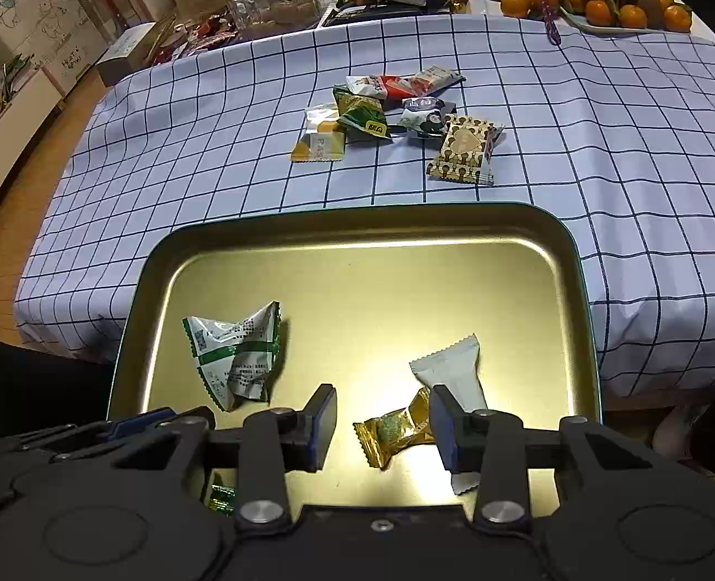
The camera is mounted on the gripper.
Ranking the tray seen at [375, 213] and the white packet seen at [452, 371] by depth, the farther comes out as the tray.
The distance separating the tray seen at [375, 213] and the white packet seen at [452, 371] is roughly 4.5 inches.
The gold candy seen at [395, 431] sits 8.4 inches from the camera.
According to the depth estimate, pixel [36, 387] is 10.5 inches from the camera.
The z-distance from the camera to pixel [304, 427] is 3.8 inches.
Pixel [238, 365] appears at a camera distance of 9.3 inches.
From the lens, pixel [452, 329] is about 9.6 inches away.
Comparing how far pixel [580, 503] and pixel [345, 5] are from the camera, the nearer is pixel [580, 503].
